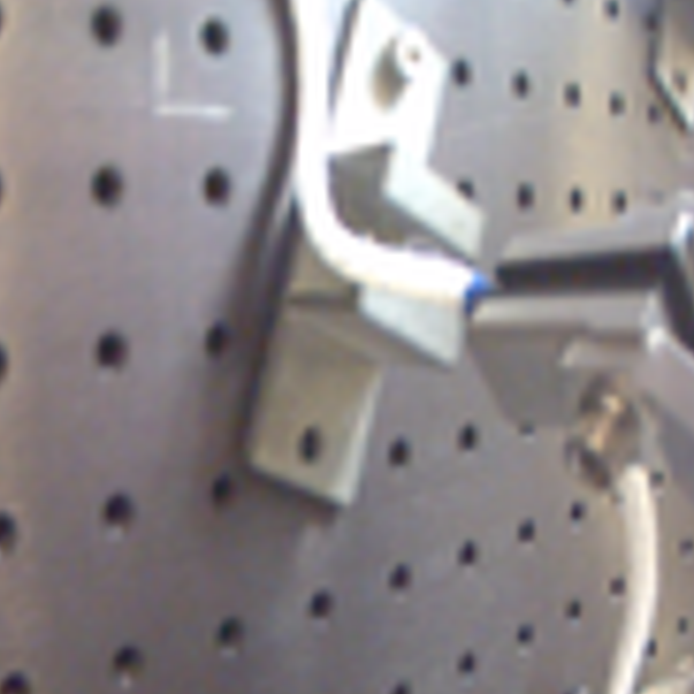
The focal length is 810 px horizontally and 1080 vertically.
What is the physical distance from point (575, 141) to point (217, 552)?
0.144 m

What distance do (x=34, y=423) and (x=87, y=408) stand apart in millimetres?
11

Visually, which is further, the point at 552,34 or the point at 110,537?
the point at 552,34

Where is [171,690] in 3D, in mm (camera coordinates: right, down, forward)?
(-37, 55, 163)

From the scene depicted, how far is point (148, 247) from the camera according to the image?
0.156 m

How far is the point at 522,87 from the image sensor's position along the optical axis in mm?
226

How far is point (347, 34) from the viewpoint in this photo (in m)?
0.182

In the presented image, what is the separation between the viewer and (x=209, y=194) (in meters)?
0.174

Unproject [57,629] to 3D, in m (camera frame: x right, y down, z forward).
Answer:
(-0.057, 0.042, 0.147)

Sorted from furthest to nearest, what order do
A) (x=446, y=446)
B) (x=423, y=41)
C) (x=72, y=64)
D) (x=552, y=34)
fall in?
(x=552, y=34) → (x=446, y=446) → (x=423, y=41) → (x=72, y=64)

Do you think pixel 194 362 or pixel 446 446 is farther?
pixel 446 446

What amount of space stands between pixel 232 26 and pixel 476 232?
0.205ft

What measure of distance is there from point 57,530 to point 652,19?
0.234 meters

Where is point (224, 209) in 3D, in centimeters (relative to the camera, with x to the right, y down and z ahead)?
(-2.6, -2.2, 16.6)

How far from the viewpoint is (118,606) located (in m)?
0.155

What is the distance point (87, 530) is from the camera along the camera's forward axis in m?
0.151

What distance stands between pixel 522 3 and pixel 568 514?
0.117m

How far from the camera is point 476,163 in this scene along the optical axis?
0.211 meters

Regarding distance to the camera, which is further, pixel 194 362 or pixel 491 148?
pixel 491 148

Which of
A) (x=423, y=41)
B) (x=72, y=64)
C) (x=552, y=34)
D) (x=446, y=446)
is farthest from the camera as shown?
(x=552, y=34)

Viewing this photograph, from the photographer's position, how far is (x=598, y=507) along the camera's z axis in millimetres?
251

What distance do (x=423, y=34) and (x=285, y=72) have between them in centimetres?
4.3

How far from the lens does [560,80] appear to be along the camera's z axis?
0.232 metres
